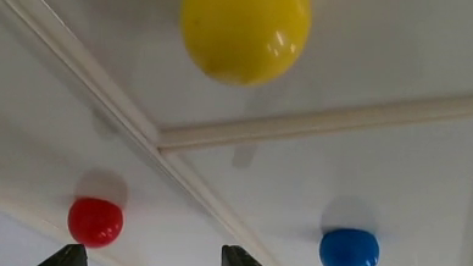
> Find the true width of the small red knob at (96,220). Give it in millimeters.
About 19 mm.
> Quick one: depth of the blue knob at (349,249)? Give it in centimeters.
About 15.4 cm.
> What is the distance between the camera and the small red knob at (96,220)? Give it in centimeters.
About 16.0 cm.
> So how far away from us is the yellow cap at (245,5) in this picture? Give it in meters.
About 0.065 m.
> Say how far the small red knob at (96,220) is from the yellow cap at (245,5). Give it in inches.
About 4.2 in.
